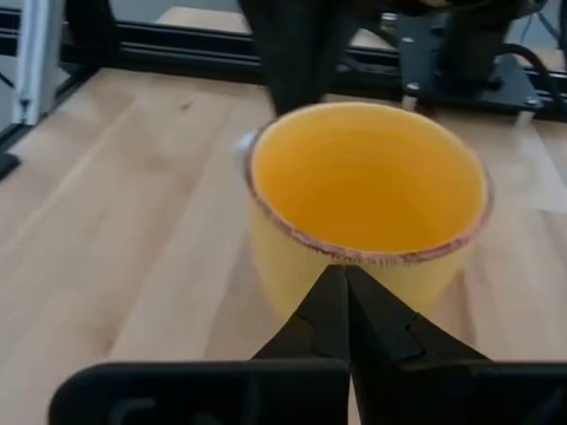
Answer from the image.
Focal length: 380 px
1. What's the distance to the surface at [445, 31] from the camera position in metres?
about 0.345 metres
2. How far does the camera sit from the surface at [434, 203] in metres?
about 0.164 metres
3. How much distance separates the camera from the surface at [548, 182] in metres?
about 0.284 metres
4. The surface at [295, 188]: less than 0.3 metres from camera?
yes
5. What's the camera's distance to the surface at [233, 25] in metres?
about 0.443 metres
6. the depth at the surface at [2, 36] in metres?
about 0.395 metres
